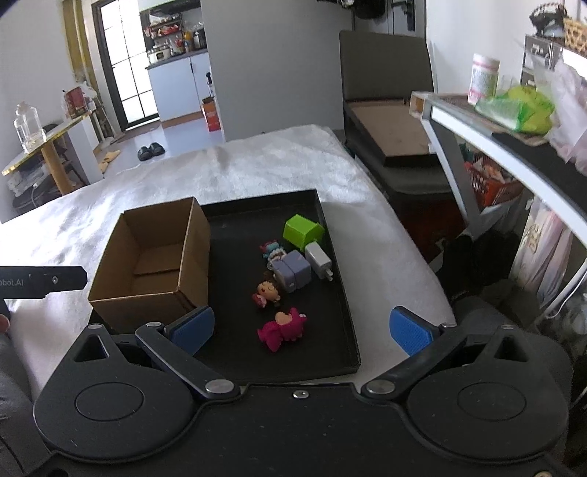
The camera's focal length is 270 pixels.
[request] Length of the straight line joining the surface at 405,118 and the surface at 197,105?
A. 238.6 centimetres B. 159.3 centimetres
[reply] A
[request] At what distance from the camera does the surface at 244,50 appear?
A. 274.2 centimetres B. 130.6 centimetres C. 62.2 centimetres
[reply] B
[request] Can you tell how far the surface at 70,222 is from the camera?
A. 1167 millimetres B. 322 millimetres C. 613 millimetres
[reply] C
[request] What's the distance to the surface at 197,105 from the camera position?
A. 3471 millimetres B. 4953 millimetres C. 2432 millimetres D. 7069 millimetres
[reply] C
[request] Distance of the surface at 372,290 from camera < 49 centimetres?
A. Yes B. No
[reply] A
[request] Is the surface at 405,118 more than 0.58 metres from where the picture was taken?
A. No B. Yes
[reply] B
